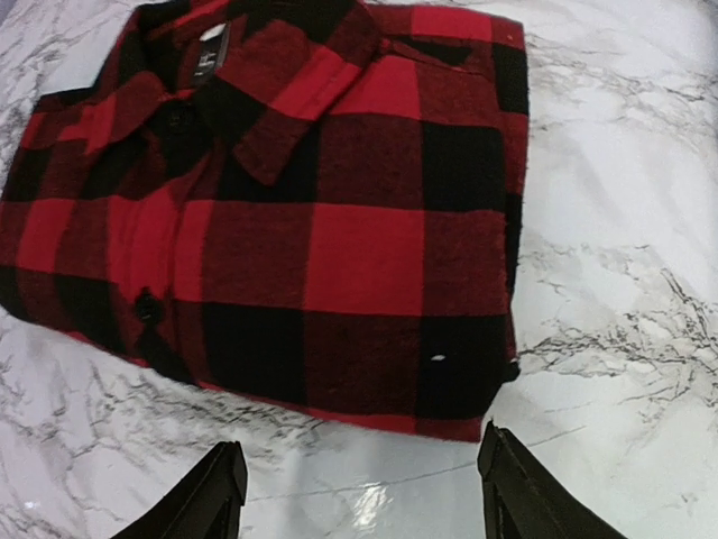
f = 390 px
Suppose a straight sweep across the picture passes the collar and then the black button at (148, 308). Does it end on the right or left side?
left
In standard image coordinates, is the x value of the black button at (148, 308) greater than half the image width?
no
